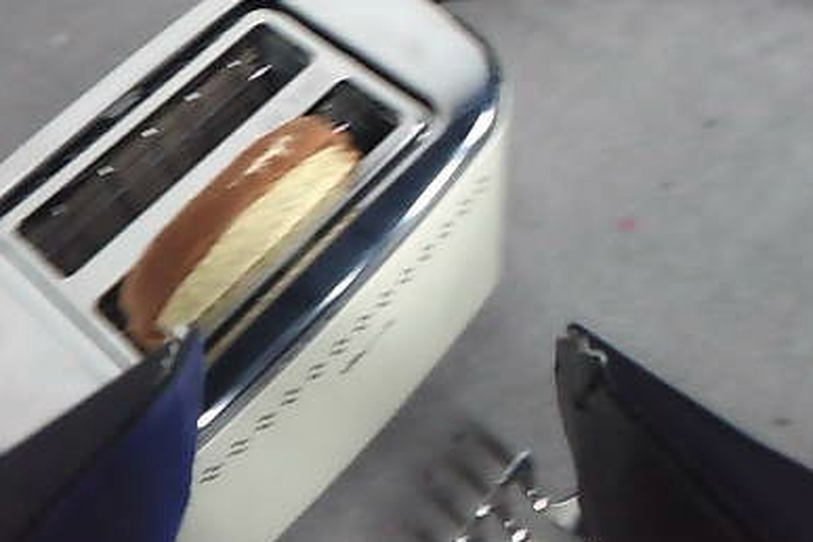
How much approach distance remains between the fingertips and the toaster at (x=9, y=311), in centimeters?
21.0 cm.
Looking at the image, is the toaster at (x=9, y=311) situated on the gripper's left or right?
Left, no doubt.
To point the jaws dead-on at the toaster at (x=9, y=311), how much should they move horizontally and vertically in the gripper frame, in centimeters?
It's 14.3 cm left and 10.9 cm down.
